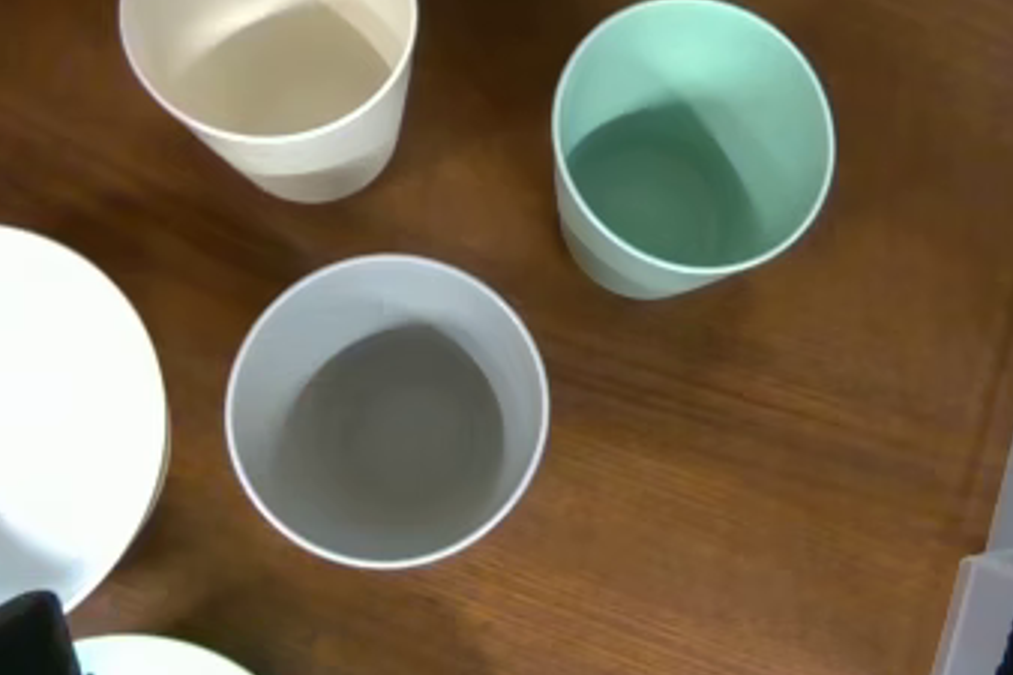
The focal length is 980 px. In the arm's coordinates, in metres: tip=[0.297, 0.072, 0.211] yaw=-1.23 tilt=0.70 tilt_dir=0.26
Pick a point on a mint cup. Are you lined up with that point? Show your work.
Mint cup: at (693, 145)
Spot straight below the gripper: (502, 571)
Offset right in the picture ~ 0.063 m
Offset up in the picture ~ 0.142 m
Picture right, in the arm's axes = (cos(yaw), sin(yaw)) = (cos(-1.23), sin(-1.23)) = (0.334, -0.942)
Picture up, in the arm's axes = (-sin(yaw), cos(yaw)) = (0.942, 0.334)
Move = offset right * picture right + offset up * picture up = 0.063 * (0.334, -0.942) + 0.142 * (0.942, 0.334) = (0.155, -0.012) m
Goal = tip + move = (0.297, 0.072) + (0.155, -0.012) = (0.452, 0.060) m
Distance to move = sqrt(0.155**2 + (-0.012)**2) = 0.155 m
Lined up (within 0.02 m)? 0.155 >= 0.02, so no
